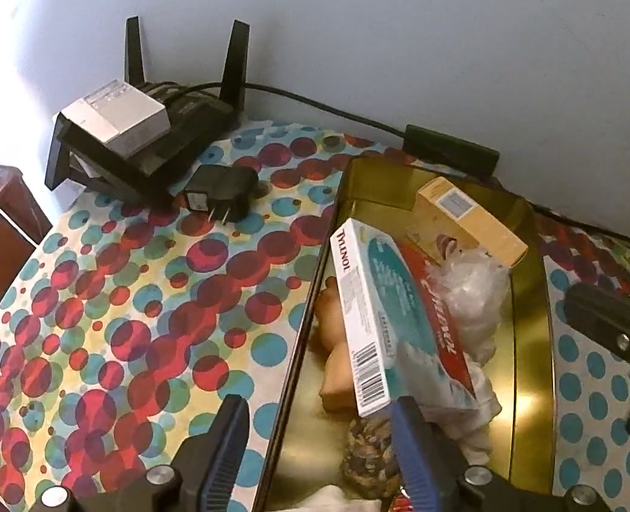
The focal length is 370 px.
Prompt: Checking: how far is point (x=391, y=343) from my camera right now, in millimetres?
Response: Roughly 146 millimetres.

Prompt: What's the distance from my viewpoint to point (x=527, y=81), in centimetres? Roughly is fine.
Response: Maybe 28 centimetres.

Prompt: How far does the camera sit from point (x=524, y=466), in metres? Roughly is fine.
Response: Point (x=524, y=466) sits about 0.16 metres away.

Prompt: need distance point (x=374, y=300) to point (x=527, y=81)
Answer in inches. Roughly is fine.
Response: They're about 11 inches apart.

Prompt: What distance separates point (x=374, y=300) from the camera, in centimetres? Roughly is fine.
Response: 16 centimetres, roughly.

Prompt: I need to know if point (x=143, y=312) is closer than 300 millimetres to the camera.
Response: yes

